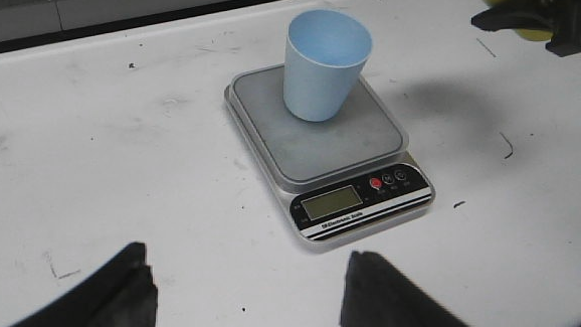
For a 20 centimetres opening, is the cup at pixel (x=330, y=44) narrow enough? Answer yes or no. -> Yes.
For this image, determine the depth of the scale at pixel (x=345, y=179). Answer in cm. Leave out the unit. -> 46.2
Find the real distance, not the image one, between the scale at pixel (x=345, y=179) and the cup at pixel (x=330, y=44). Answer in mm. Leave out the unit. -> 125
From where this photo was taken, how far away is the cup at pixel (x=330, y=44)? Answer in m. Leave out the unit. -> 0.458
